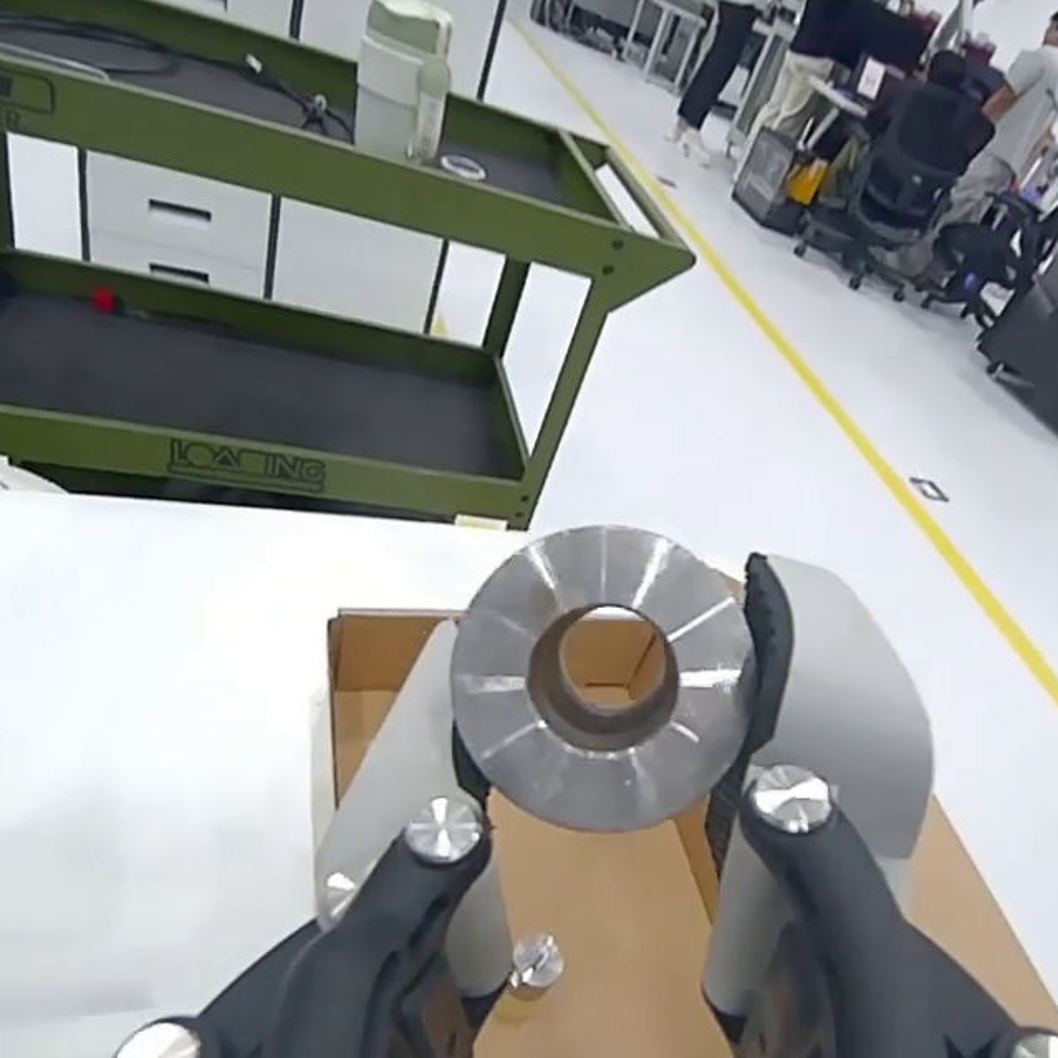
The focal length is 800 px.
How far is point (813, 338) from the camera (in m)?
3.14
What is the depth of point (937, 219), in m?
4.02
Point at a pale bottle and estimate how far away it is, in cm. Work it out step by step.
Pixel: (403, 73)
Endpoints: (357, 70), (449, 85)
Span in pixels = √((449 − 357)² + (85 − 70)²) = 93 px
Real span ≈ 8.4 cm
Distance = focal length × real span / span in pixels = 800 × 8.4 / 93 = 72.3 cm
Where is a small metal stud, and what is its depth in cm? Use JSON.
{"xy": [535, 959], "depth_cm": 37.2}
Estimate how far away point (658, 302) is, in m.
2.77
